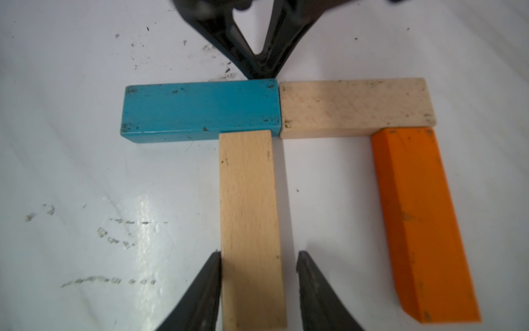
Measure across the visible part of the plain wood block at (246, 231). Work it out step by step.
True size: about 2.9 cm
Opposite edges: (220, 233), (279, 230)
Size in pixels = sqrt((279 - 220)^2 + (233 - 230)^2) = 59 px
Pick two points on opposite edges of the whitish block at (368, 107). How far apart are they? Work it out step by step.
True size: about 8.9 cm
Opposite edges: (281, 110), (432, 105)
Size in pixels = sqrt((432 - 281)^2 + (110 - 105)^2) = 151 px
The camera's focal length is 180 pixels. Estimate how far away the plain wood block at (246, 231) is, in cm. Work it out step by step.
Depth = focal length * true size / size in pixels = 180 * 2.9 / 59 = 8.8 cm
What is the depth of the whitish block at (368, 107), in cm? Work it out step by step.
Depth = focal length * true size / size in pixels = 180 * 8.9 / 151 = 10.6 cm
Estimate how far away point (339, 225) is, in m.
0.105
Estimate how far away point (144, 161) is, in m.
0.111
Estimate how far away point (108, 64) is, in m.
0.126
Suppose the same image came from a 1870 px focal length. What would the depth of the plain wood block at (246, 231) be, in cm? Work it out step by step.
Depth = focal length * true size / size in pixels = 1870 * 2.9 / 59 = 91.9 cm
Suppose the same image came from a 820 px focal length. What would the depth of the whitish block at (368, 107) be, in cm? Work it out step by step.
Depth = focal length * true size / size in pixels = 820 * 8.9 / 151 = 48.3 cm
